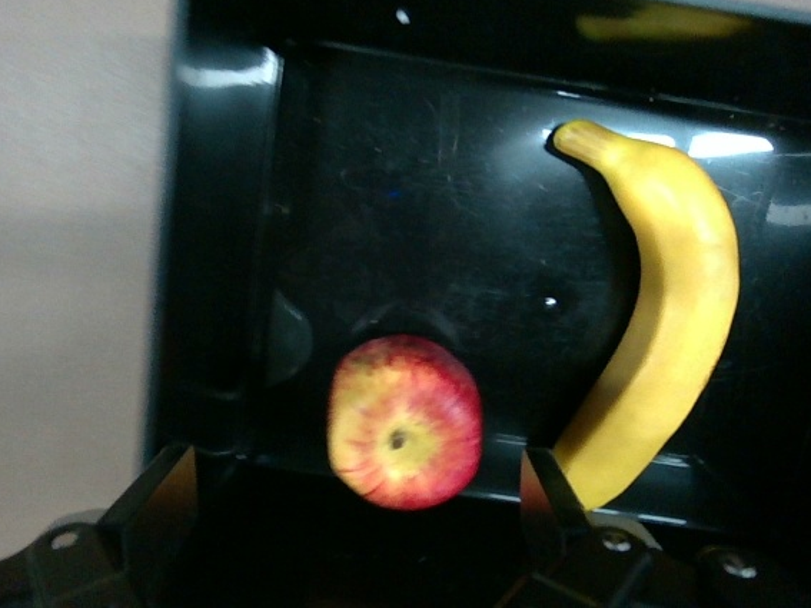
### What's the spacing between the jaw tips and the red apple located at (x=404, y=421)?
Approx. 6cm

